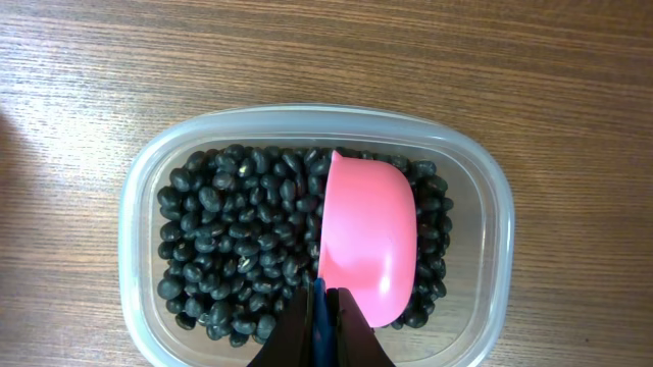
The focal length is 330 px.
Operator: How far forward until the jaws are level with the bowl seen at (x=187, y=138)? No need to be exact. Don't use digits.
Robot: fifty-two millimetres
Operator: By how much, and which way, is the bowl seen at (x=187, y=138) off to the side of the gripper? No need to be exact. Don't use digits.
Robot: left fifty-three millimetres
